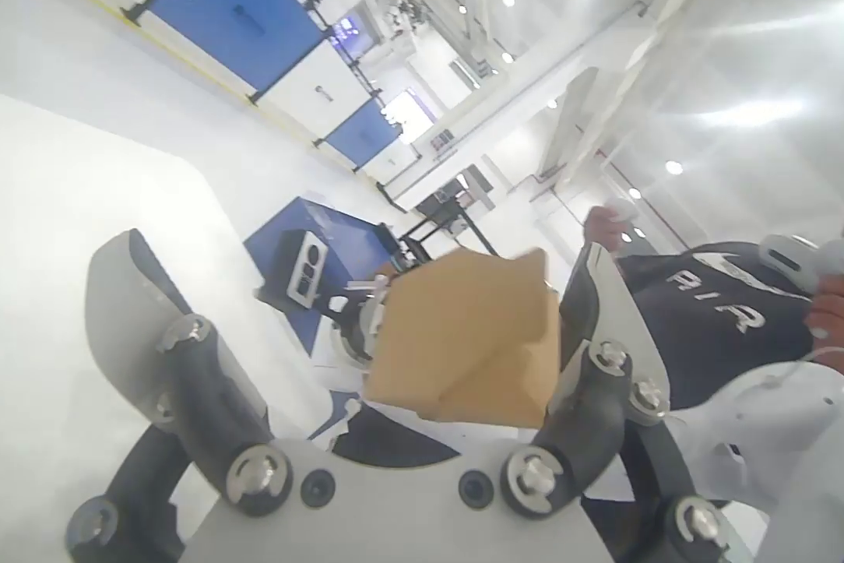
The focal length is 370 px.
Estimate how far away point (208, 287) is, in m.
0.589
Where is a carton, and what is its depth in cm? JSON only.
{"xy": [472, 343], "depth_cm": 18.8}
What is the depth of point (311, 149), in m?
4.906
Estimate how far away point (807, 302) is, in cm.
60.1
